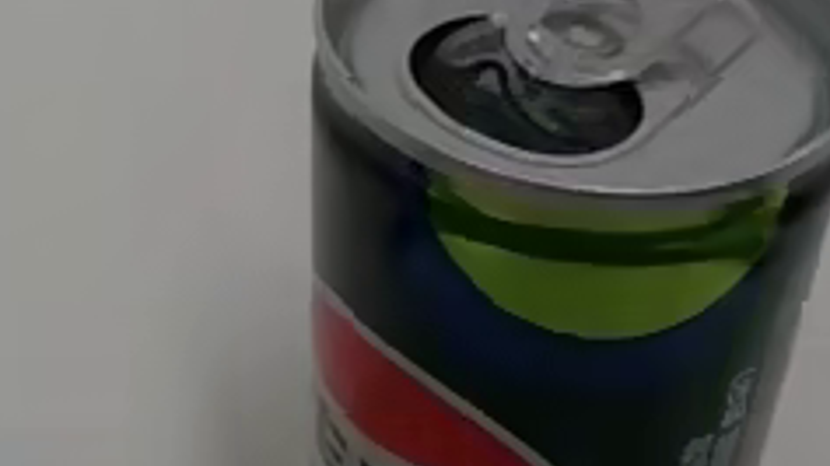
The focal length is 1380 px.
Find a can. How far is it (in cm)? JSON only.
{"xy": [572, 362], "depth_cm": 12.2}
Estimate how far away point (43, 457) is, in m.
0.20
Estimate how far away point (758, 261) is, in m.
0.12
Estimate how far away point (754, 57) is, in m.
0.13
